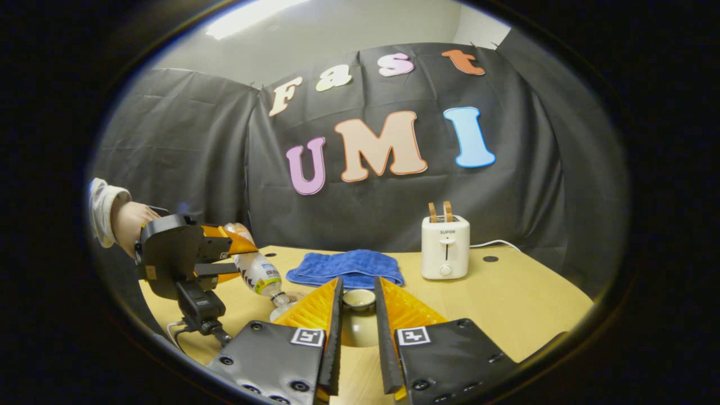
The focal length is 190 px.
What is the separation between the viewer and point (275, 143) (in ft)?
3.301

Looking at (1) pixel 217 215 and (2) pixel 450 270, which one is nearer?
(2) pixel 450 270

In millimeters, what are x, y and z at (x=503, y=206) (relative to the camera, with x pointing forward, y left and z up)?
(543, -546, 2)

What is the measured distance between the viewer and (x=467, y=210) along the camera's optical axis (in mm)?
614

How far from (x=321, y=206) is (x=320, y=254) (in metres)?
0.341

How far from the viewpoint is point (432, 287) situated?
0.380m

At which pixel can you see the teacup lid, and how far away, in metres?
(359, 301), 0.115 metres

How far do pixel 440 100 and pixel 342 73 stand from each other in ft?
2.163

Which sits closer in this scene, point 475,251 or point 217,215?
point 475,251

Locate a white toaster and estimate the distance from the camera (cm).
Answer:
[445,247], 38.7 cm

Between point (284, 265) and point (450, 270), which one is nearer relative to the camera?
point (450, 270)

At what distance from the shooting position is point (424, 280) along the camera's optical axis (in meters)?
0.426

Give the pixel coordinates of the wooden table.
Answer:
[506, 304]

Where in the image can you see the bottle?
(259, 273)

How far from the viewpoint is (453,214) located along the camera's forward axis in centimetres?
64.2

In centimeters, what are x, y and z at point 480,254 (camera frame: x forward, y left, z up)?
(52.7, -42.3, -19.3)

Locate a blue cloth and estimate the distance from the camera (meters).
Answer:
(346,267), 0.472 meters

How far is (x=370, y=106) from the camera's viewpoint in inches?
30.37

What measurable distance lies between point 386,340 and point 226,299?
490 millimetres

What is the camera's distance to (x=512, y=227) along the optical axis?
52.7 centimetres

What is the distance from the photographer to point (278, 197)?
3.256 feet

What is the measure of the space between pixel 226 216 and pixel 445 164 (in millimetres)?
1271
